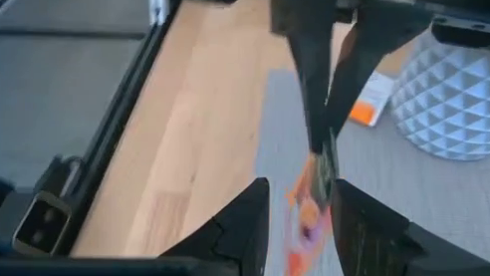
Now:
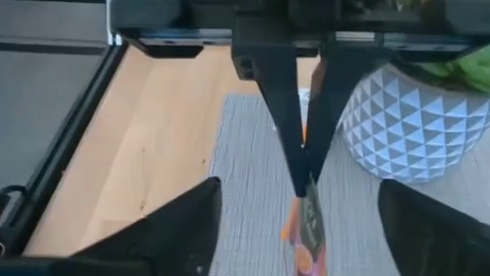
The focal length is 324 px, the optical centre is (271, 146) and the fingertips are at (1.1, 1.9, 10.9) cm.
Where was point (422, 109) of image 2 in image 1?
[487, 79]
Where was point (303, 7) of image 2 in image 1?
out of view
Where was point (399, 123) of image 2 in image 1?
[460, 94]
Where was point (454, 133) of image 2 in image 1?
out of view
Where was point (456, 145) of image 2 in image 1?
out of view
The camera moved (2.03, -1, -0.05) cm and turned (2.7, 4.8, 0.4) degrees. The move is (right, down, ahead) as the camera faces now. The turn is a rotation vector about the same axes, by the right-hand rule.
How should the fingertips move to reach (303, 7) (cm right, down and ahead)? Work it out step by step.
Match in image 1: out of view, so can't triangulate
Depth by eye ≈ 14.3 cm
Right of the camera = (x - centre x) · depth / focal length = (303 - 271) · 14.3 / 324 = 1.4 cm
Down from the camera = (y - centre y) · depth / focal length = (7 - 146) · 14.3 / 324 = -6.1 cm
Offset = (right, down, depth) - fingertips = (1.4, -6.1, 14.3) - (1.1, 1.9, 10.9) = (0.3, -8.0, 3.4) cm
Is that point where the fingertips would close? no
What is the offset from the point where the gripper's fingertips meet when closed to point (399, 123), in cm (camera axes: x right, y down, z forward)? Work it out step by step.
Match in image 1: (460, 94)
Lens distortion: small
Corrected for the turn = (460, 94) rotated by (-2.7, -4.8, -0.4) degrees = (424, 110)
Disparity in x = 424 - 399 = 25 px
Pixels from centre = 424 - 271 = 153 px
Depth = (focal length · move right - pixels from centre · move ahead) / disparity = (324 · 2.03 - 153 · (-0.05)) / 25 = (657.72 - (-7.65)) / 25 = 665.37 / 25 = 26.6 cm
Right of the camera = (x - centre x) · depth / focal length = (399 - 271) · 26.6 / 324 = 10.5 cm
Down from the camera = (y - centre y) · depth / focal length = (123 - 146) · 26.6 / 324 = -1.9 cm
Offset = (right, down, depth) - fingertips = (10.5, -1.9, 26.6) - (1.1, 1.9, 10.9) = (9.4, -3.8, 15.7) cm
Is that point where the fingertips would close? no
